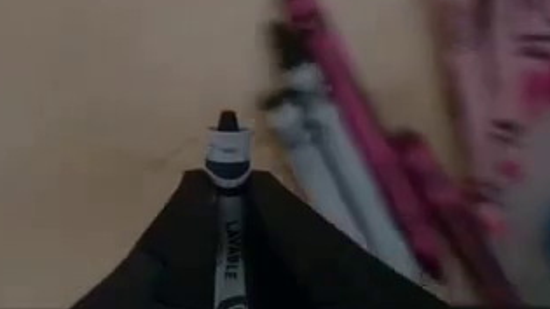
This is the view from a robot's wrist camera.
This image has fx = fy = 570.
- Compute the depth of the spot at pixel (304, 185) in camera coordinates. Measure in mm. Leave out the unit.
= 157
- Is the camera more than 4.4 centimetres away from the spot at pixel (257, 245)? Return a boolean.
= true
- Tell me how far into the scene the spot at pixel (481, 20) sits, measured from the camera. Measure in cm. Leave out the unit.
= 16.6
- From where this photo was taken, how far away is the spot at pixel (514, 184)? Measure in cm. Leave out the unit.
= 18.1
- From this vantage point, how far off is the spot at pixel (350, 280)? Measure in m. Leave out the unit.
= 0.069
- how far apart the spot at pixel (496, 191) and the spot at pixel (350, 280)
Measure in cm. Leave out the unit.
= 12.0
